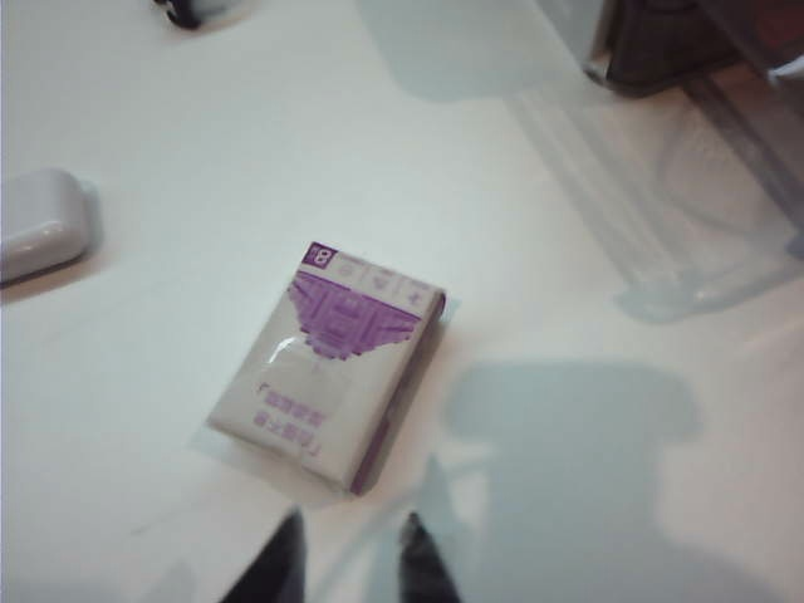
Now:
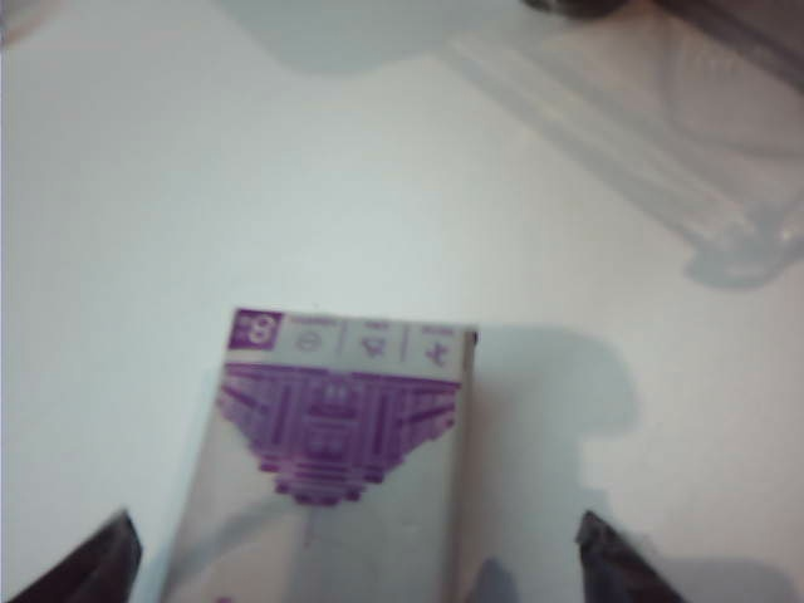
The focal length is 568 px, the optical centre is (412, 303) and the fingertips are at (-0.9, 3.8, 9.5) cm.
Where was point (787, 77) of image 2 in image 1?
[763, 178]
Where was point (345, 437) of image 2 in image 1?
[348, 327]
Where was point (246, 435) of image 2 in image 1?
[298, 310]
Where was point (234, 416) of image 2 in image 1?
[294, 298]
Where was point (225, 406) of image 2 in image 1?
[291, 292]
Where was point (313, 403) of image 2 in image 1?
[337, 304]
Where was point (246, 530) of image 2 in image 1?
[286, 357]
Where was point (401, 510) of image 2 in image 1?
[365, 373]
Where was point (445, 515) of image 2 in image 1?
[388, 384]
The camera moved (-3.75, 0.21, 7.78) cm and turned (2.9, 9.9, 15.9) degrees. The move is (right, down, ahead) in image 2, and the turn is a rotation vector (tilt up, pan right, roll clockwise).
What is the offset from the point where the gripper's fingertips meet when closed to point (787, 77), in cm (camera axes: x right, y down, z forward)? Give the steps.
Match in image 1: (763, 178)
Lens distortion: small
Corrected for the turn = (763, 178) rotated by (-2.9, -9.9, -15.9) degrees = (599, 146)
Disparity in x = 599 - 787 = -188 px
Pixels from centre = 599 - 412 = 187 px
Depth = (focal length · move right - pixels from centre · move ahead) / disparity = (568 · (-3.75) - 187 · 7.78) / (-188) = (-2130 - 1454.86) / (-188) = -3584.86 / (-188) = 19.1 cm
Right of the camera = (x - centre x) · depth / focal length = (787 - 412) · 19.1 / 568 = 12.6 cm
Down from the camera = (y - centre y) · depth / focal length = (77 - 303) · 19.1 / 568 = -7.6 cm
From the fingertips = (right, down, depth) - fingertips = (12.6, -7.6, 19.1) - (-0.9, 3.8, 9.5) = (13.5, -11.4, 9.6) cm
Would closing now pinch that exact spot? no
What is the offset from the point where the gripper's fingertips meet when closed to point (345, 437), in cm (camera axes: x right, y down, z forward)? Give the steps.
Match in image 1: (348, 327)
Lens distortion: small
Corrected for the turn = (348, 327) rotated by (-2.9, -9.9, -15.9) degrees = (260, 388)
Disparity in x = 260 - 345 = -85 px
Pixels from centre = 260 - 412 = -152 px
Depth = (focal length · move right - pixels from centre · move ahead) / disparity = (568 · (-3.75) - (-152) · 7.78) / (-85) = (-2130 - (-1182.56)) / (-85) = -947.44 / (-85) = 11.1 cm
Right of the camera = (x - centre x) · depth / focal length = (345 - 412) · 11.1 / 568 = -1.3 cm
Down from the camera = (y - centre y) · depth / focal length = (437 - 303) · 11.1 / 568 = 2.6 cm
From the fingertips = (right, down, depth) - fingertips = (-1.3, 2.6, 11.1) - (-0.9, 3.8, 9.5) = (-0.4, -1.2, 1.6) cm
Would closing now pinch that exact spot? no
